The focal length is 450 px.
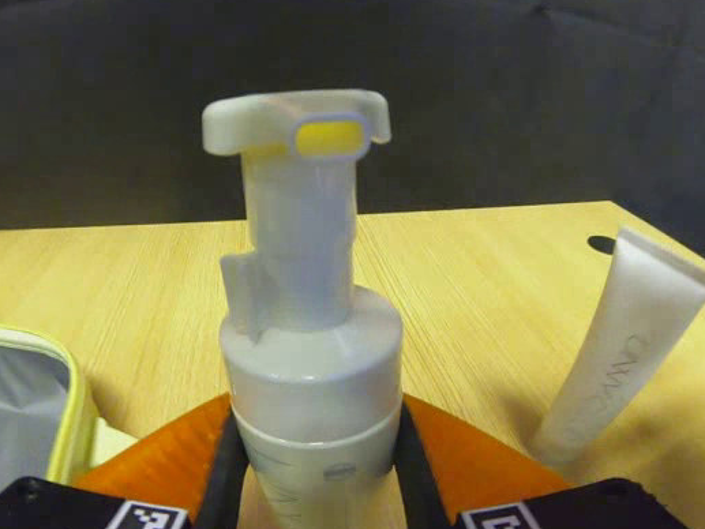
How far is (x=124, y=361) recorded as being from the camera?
1.063 feet

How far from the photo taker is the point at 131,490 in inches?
3.21

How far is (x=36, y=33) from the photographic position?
310mm

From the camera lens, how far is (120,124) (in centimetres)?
41.5

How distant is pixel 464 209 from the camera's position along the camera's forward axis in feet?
1.977

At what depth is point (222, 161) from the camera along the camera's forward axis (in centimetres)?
48.0

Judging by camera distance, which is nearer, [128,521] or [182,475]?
[128,521]

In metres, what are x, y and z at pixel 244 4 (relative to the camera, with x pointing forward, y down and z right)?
(0.346, -0.287, -0.103)

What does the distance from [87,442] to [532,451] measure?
0.283 metres

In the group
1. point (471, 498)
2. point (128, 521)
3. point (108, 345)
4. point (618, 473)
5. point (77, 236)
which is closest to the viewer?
point (128, 521)

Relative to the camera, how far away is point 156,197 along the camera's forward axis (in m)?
0.491

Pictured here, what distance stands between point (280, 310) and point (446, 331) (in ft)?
1.025

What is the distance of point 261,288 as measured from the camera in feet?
0.319

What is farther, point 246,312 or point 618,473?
point 618,473

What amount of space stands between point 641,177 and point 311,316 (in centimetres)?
78.4

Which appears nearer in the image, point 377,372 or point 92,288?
point 377,372

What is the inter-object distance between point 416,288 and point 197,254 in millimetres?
247

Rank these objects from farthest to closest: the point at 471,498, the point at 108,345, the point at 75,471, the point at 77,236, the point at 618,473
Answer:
1. the point at 77,236
2. the point at 108,345
3. the point at 618,473
4. the point at 75,471
5. the point at 471,498

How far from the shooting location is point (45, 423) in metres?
0.236

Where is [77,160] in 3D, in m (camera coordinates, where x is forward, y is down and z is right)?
(0.430, -0.134, -0.327)

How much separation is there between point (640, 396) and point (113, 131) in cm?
60.9

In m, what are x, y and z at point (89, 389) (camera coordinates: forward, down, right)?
(0.219, 0.090, -0.155)

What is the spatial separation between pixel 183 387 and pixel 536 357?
296mm
